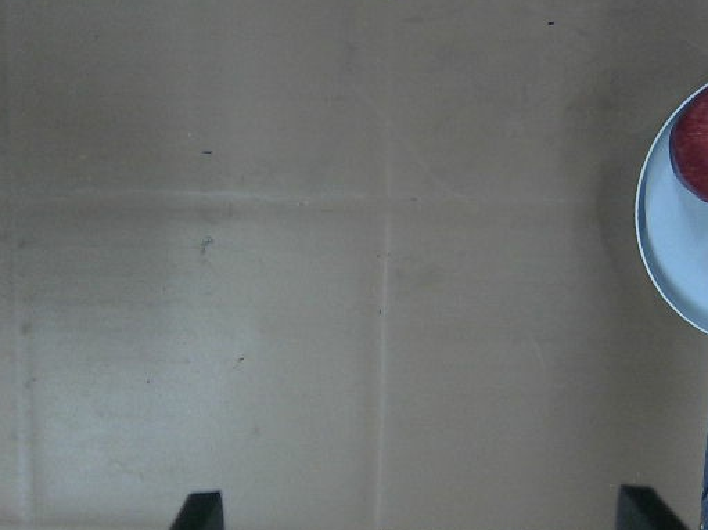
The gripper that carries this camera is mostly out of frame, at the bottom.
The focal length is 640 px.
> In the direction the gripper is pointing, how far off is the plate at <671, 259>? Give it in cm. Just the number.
26.4
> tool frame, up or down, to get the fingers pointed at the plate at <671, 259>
up
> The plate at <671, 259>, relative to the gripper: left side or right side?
right
